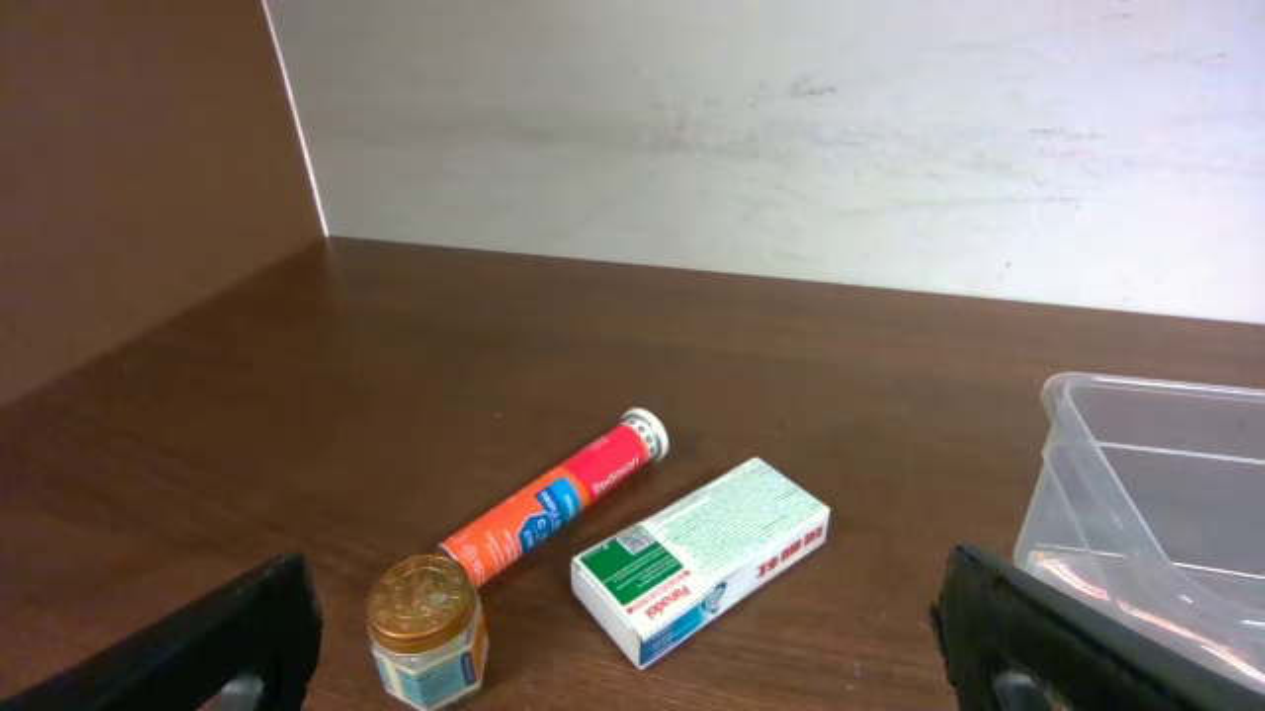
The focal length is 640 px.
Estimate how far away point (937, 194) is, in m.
0.547
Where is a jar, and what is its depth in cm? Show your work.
Pixel: (427, 631)
Opposite edges: (372, 645), (484, 617)
Size in pixels = √((484 − 372)² + (645 − 617)²) = 115 px
True size ≈ 4.1 cm
Distance from the camera = focal length × true size / size in pixels = 640 × 4.1 / 115 = 22.8 cm
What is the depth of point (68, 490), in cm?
37.1
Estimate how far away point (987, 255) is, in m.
0.560
